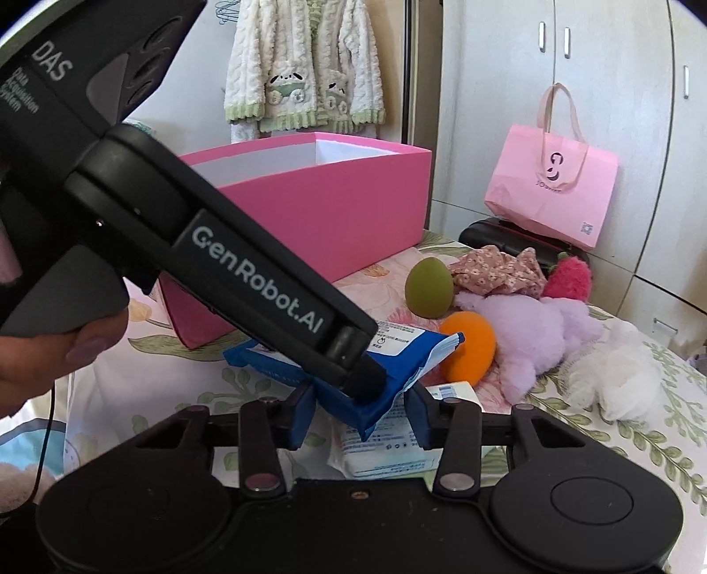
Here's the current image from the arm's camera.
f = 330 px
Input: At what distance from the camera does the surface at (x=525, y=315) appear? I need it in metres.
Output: Seen from the camera, the surface at (x=525, y=315) lies at a depth of 0.211 metres.
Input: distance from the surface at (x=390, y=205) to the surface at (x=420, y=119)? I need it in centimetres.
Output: Going straight from the surface at (x=390, y=205) to the surface at (x=420, y=119) covers 100.4 centimetres.
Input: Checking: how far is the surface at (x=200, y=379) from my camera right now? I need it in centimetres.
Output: From the viewpoint of this photo, the surface at (x=200, y=379) is 20.1 centimetres away.
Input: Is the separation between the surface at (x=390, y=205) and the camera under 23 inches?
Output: Yep
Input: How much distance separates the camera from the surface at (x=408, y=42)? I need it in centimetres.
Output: The camera is separated from the surface at (x=408, y=42) by 60.8 centimetres.
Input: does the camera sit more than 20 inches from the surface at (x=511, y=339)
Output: Nope
